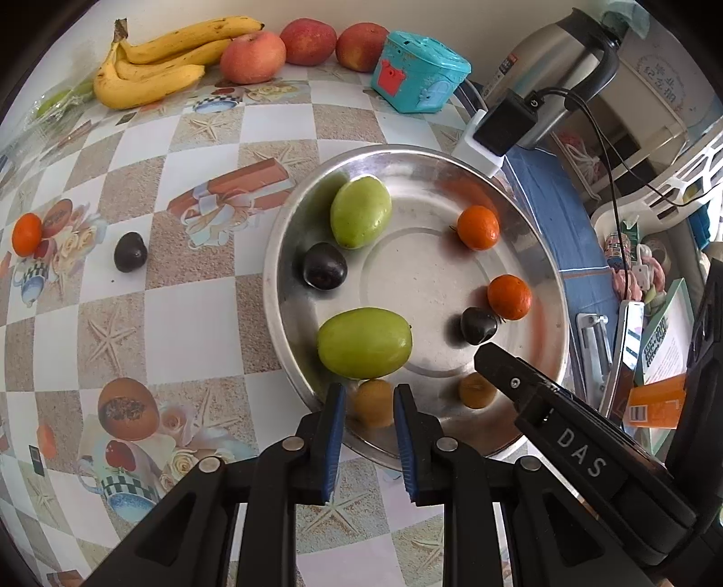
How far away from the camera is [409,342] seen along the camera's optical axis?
5.70 inches

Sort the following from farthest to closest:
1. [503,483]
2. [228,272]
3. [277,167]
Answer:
[277,167] → [228,272] → [503,483]

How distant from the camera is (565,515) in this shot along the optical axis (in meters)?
0.044

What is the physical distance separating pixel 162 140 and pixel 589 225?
55.7 centimetres

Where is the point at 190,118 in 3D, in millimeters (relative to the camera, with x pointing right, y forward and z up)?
(-164, 168, 186)

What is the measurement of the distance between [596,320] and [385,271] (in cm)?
24.7

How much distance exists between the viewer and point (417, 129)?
0.790ft

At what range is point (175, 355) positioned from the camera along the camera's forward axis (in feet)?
0.443

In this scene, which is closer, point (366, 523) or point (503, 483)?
point (503, 483)

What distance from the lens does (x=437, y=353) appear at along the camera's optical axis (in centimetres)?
18.3

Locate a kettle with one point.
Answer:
(556, 54)

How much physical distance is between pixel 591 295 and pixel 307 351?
345mm

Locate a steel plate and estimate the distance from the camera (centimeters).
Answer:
[280, 253], 13.7 centimeters

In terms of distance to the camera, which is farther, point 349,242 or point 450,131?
point 450,131

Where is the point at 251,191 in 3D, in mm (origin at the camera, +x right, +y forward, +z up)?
(-82, 171, 91)

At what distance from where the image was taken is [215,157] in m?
0.168

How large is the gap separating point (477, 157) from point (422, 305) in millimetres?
171

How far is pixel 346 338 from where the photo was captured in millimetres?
135

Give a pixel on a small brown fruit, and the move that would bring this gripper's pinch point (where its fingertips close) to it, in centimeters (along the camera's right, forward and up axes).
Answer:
(373, 402), offset (0.4, -0.3, -0.5)

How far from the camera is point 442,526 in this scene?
0.152 meters

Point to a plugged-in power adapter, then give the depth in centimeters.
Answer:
(502, 122), 18.7 centimeters

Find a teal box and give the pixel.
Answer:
(420, 72)
